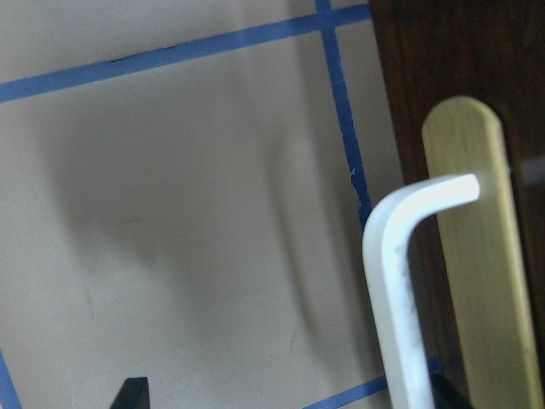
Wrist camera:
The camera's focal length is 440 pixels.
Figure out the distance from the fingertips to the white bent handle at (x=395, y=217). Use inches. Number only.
2.9
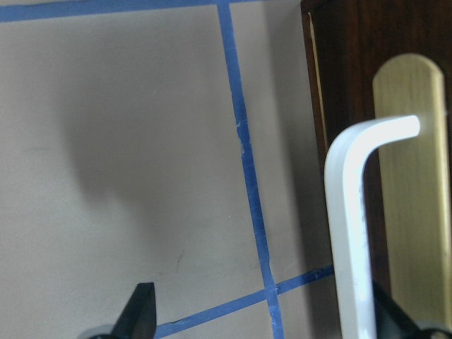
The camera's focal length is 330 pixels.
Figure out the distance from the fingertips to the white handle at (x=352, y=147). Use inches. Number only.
3.2
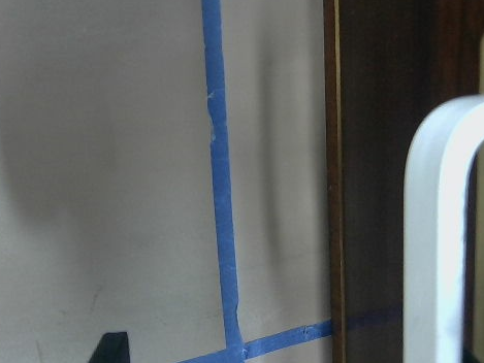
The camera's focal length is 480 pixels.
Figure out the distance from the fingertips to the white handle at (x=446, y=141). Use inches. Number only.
3.3
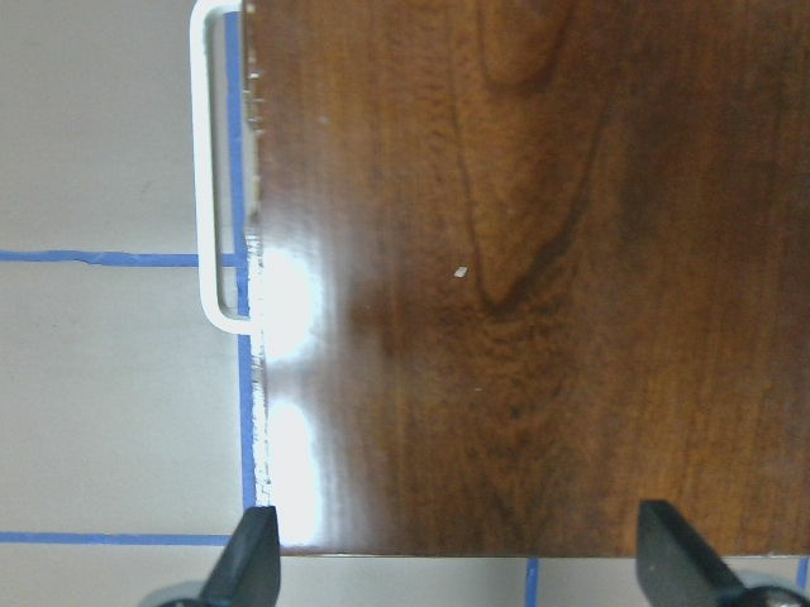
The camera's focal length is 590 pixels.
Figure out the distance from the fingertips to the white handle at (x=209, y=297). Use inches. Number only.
7.6
